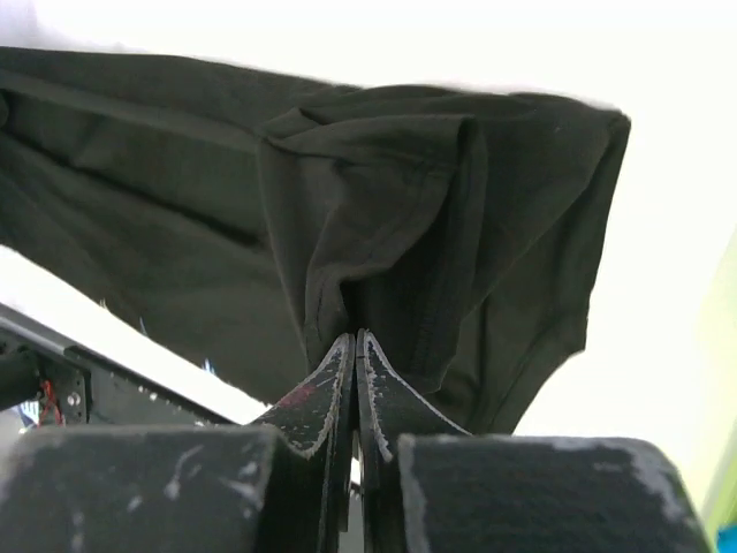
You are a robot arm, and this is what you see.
Prompt: Which of the surface at x=426, y=46 and the surface at x=152, y=39 is the camera farther from?
(1) the surface at x=152, y=39
(2) the surface at x=426, y=46
Response: (1) the surface at x=152, y=39

Prompt: Using depth, how far is the surface at x=426, y=46 from the surface at x=454, y=524?
(1) 289 mm
(2) 183 mm
Response: (1) 289 mm

Prompt: For my depth test, please say which of the surface at x=385, y=108 and the surface at x=1, y=252 is the farther object.
(1) the surface at x=1, y=252
(2) the surface at x=385, y=108
Response: (1) the surface at x=1, y=252

Prompt: What's farther from the viewpoint: the surface at x=454, y=524 or the surface at x=455, y=91?
(1) the surface at x=454, y=524
(2) the surface at x=455, y=91
Response: (2) the surface at x=455, y=91

Prompt: camera to the surface at x=455, y=57 distance pls
(1) 568 mm
(2) 265 mm
Response: (2) 265 mm

